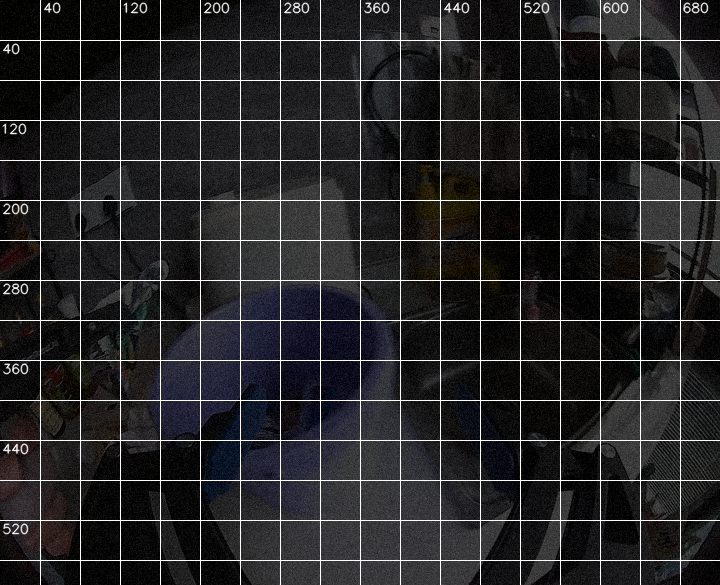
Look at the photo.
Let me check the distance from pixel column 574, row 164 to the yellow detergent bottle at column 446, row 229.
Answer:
13.5 inches
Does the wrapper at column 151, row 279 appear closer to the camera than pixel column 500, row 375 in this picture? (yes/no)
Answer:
yes
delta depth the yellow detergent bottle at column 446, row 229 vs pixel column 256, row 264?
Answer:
9.0 inches
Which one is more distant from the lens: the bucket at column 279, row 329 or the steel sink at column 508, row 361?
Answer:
the steel sink
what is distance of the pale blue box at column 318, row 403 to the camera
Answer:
9.0 inches
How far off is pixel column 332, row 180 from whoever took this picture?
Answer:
11.8 inches
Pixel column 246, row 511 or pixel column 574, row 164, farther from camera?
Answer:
pixel column 574, row 164
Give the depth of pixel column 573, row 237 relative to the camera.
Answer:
17.7 inches
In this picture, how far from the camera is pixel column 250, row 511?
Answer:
8.6 inches
